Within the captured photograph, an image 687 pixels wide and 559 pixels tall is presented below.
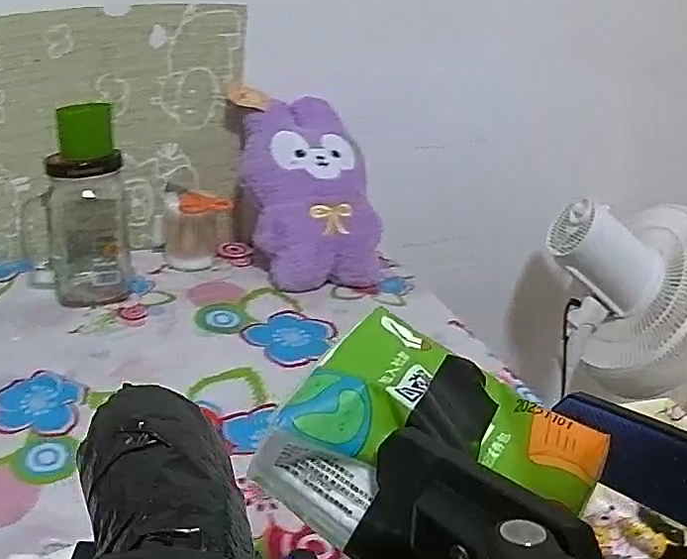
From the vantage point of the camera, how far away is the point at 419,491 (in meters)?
0.11

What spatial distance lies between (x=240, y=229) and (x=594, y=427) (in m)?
0.62

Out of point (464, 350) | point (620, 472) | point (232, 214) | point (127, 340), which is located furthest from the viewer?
point (232, 214)

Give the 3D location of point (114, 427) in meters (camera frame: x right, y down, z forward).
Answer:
(-0.041, 0.026, 0.102)

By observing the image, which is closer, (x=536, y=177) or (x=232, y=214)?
(x=232, y=214)

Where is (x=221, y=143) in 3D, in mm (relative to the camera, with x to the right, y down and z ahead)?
(-132, -157, 674)

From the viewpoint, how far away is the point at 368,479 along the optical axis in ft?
0.40

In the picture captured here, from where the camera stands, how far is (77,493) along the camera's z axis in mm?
320

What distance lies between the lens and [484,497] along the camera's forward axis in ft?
0.30

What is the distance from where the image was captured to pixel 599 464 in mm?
123

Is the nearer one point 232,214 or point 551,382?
point 232,214

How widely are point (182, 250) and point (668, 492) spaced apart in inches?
22.36

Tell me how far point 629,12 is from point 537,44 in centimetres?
21.2

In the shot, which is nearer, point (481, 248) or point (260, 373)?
point (260, 373)

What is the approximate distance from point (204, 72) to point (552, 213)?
1.822 feet

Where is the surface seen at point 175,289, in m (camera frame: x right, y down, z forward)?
(-0.164, 0.009, 0.584)

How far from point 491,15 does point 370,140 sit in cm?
24.8

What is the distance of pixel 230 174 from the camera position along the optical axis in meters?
0.69

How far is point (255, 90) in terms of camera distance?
26.15 inches

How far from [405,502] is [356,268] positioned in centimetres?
51.6

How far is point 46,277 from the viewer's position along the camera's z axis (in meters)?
0.59

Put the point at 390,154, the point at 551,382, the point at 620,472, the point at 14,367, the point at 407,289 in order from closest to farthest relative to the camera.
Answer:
the point at 620,472 → the point at 14,367 → the point at 407,289 → the point at 390,154 → the point at 551,382

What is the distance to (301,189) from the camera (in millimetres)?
606
